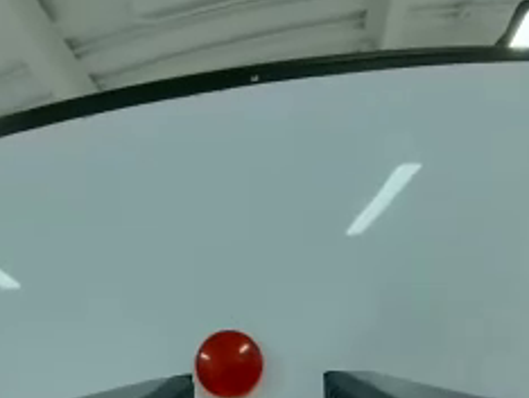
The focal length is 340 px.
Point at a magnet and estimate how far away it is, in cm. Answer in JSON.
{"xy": [229, 362], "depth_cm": 14.2}
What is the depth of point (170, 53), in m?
1.587
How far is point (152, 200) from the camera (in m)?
0.186
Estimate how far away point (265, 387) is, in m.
0.140
